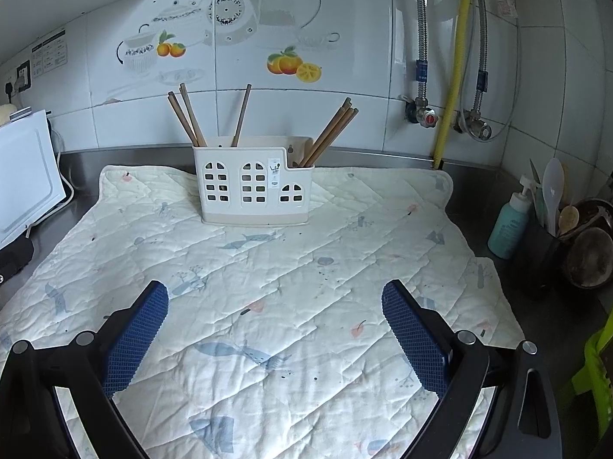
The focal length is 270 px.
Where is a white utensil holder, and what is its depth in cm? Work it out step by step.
Pixel: (251, 182)
Edges: (198, 180), (311, 180)
Apparent size = 311 - 198 = 113 px
True size: about 18.7 cm
Distance = focal length * true size / apparent size = 270 * 18.7 / 113 = 44.7 cm
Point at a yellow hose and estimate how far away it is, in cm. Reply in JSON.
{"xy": [462, 23], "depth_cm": 28.4}
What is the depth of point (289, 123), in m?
0.491
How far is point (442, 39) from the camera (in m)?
0.358
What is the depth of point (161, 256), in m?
0.383
